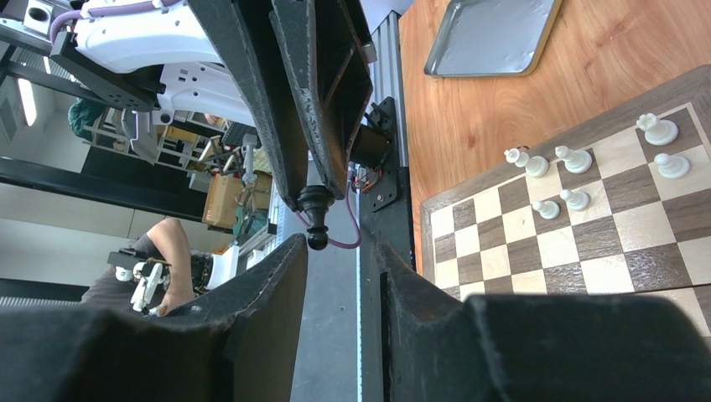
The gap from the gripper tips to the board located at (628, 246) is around 22.9 centimeters.
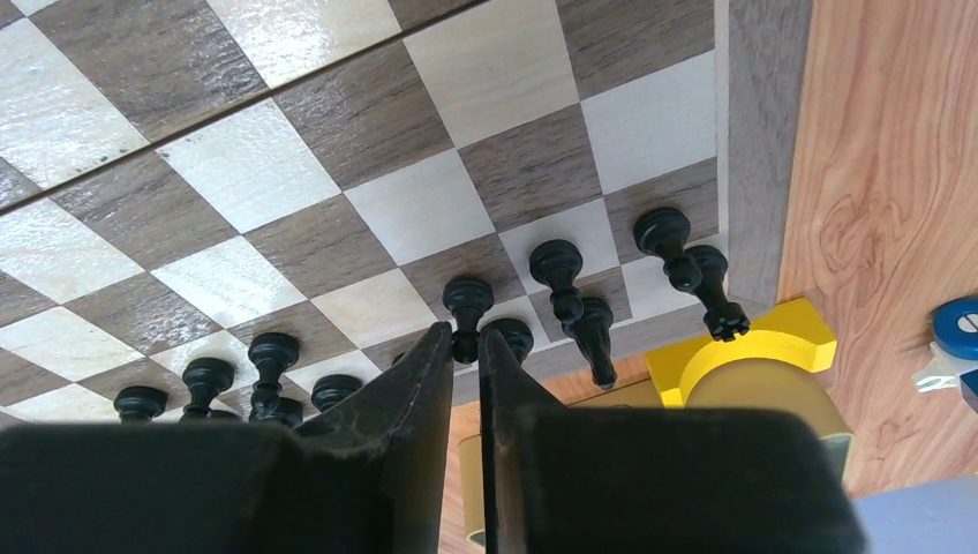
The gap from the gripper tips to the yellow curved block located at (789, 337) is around 15.3 centimeters.
